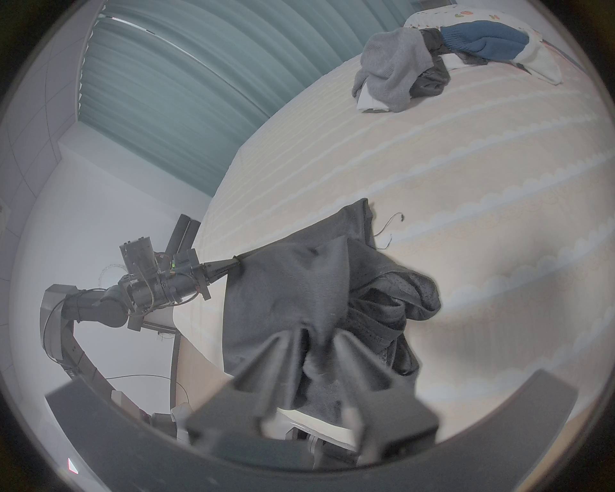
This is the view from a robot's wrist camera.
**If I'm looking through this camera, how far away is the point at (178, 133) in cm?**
130.0 cm from the camera.

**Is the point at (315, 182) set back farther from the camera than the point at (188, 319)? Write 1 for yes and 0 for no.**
0

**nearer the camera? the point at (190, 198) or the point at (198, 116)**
That's the point at (198, 116).

